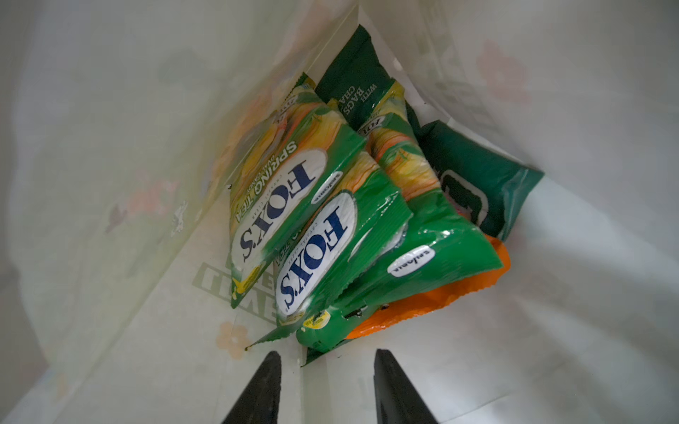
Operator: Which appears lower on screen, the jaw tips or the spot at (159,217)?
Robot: The jaw tips.
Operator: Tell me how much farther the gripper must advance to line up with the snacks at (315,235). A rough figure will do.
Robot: 7 centimeters.
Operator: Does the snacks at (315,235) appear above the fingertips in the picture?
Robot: Yes.
